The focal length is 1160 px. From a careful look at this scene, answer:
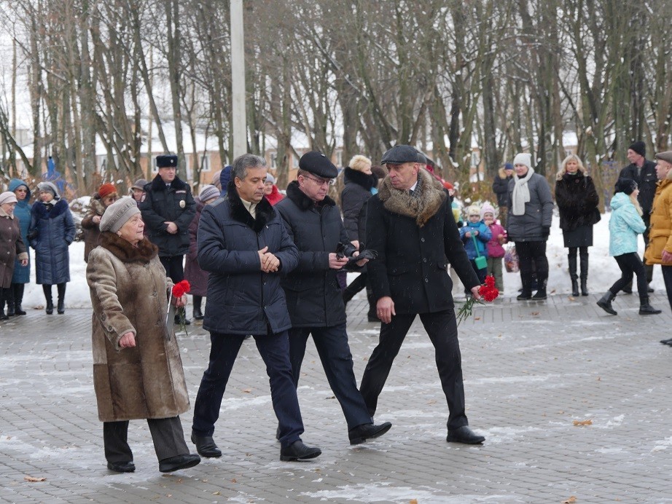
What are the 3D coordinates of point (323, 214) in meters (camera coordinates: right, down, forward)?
(-0.08, -0.25, 7.71)

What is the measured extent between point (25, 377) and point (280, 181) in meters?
30.0

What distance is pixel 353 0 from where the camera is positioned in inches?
1169

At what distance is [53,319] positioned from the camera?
16031 millimetres

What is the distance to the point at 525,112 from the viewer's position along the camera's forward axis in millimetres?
53750

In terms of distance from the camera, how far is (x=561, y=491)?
6.27 metres

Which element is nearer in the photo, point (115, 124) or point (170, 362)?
point (170, 362)

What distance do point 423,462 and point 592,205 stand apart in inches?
390

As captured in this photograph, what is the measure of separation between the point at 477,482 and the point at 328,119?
38.9 m

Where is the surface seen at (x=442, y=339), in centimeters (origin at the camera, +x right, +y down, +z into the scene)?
(71, 58, 768)

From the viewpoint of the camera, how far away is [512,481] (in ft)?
21.5

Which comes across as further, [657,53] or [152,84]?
[152,84]

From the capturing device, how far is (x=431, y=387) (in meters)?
10.0

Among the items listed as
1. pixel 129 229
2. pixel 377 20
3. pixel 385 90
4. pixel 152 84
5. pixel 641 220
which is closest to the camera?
pixel 129 229

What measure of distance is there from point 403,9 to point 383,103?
9.81m

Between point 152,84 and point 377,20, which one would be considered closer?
point 377,20

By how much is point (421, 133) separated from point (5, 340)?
137ft

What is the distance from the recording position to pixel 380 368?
791 cm

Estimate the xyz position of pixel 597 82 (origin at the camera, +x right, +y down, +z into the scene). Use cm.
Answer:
(766, -497, 3409)

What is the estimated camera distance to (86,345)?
1327 cm

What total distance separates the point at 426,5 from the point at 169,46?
37.7ft

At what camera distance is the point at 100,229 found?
7.01 meters

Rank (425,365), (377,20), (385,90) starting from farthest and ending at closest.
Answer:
(385,90)
(377,20)
(425,365)
